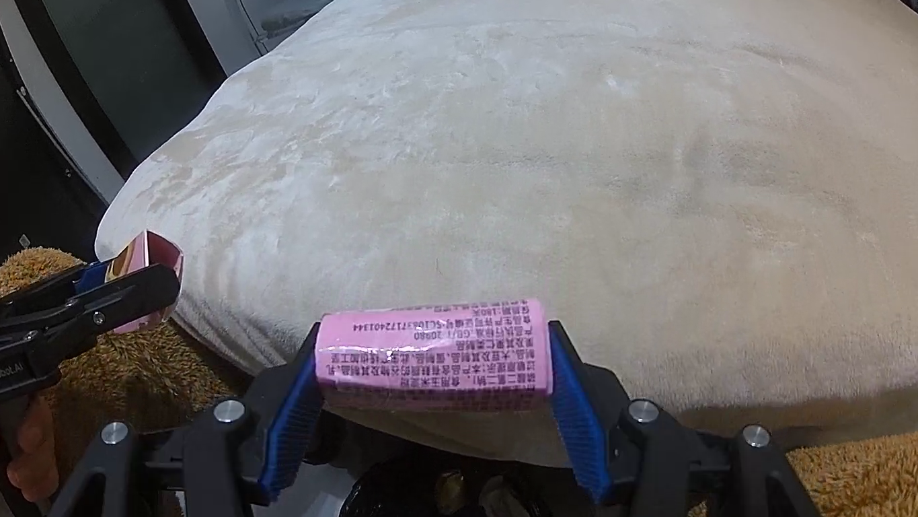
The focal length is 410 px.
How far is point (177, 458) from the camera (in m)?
0.063
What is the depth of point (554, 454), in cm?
26.0
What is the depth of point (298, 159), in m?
0.345
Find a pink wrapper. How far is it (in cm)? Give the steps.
Location: (473, 355)
Edge pixels: (429, 306), (435, 408)
Apparent span = sqrt((435 - 429)**2 + (408 - 306)**2) = 102 px
True span ~ 2.7 cm
Distance from the camera = focal length * true span / apparent span = 410 * 2.7 / 102 = 10.9 cm
